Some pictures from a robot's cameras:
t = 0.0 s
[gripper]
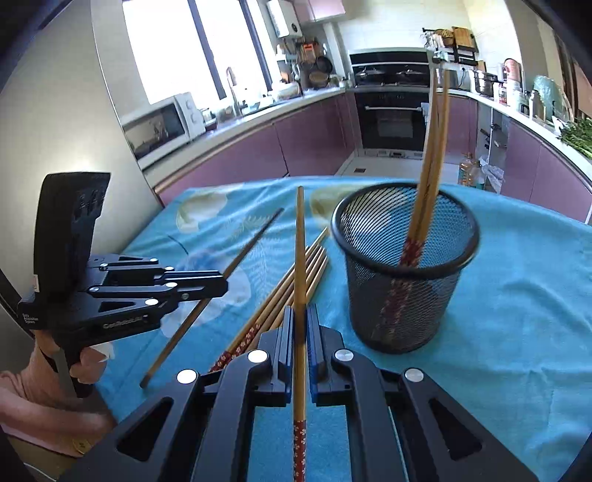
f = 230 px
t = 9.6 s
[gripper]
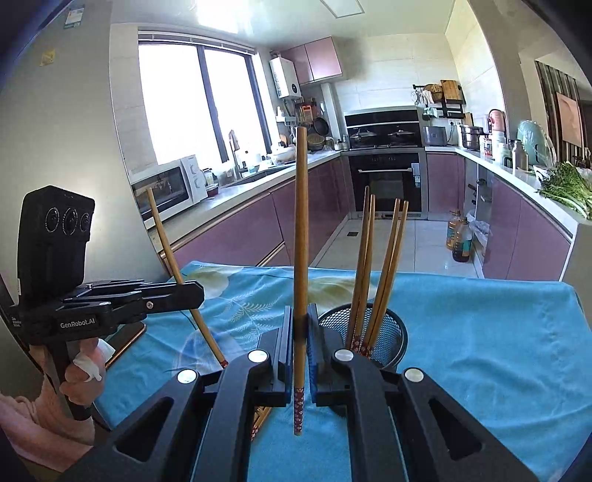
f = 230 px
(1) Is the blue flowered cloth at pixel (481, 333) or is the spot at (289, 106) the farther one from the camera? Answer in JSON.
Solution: {"answer": "spot at (289, 106)"}
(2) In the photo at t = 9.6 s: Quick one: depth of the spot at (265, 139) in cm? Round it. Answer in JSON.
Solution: {"answer_cm": 221}
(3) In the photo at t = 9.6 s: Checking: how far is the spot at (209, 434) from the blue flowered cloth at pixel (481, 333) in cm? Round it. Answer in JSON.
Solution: {"answer_cm": 33}
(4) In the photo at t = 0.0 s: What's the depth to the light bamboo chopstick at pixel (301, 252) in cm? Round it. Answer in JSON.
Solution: {"answer_cm": 15}
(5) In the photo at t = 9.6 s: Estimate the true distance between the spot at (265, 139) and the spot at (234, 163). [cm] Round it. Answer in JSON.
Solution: {"answer_cm": 89}
